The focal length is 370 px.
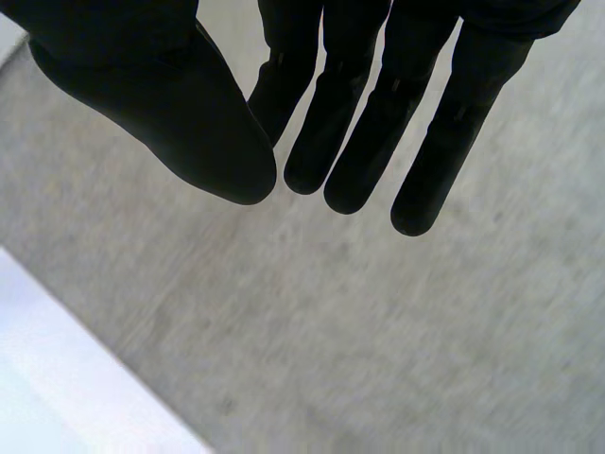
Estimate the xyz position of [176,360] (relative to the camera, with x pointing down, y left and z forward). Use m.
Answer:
(0.238, 0.214, 0.645)

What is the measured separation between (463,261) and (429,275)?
0.06 meters

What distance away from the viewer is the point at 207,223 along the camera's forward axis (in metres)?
0.67

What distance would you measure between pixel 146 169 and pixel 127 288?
0.729 feet

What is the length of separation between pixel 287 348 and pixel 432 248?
291 mm

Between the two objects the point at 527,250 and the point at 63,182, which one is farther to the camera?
the point at 63,182

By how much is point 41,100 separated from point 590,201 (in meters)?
1.02

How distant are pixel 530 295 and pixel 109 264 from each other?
2.370ft

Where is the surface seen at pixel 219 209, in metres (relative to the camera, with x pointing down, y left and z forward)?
(-0.026, 0.142, 0.667)

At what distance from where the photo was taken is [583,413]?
552mm

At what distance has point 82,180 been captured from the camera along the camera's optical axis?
0.71 meters

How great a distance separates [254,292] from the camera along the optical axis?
0.64 meters

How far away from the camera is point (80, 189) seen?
709mm

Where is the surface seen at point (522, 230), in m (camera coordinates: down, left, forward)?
(0.010, -0.358, 0.594)

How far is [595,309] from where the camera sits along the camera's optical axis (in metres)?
0.57

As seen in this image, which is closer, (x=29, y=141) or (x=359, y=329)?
(x=359, y=329)

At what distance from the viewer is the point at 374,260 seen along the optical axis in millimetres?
619

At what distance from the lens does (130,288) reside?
2.205 ft

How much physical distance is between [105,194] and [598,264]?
85.0 cm

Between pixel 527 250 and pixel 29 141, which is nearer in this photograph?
pixel 527 250

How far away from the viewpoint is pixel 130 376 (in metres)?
0.64
